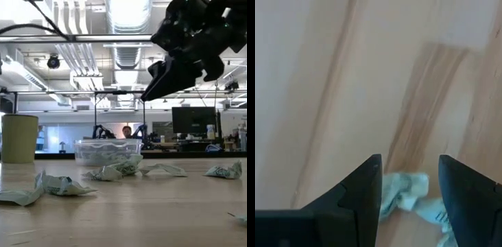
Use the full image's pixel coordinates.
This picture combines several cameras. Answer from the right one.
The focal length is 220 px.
end effector tip to the crumpled sachet located at x=402, y=194 distance (cm): 3.5
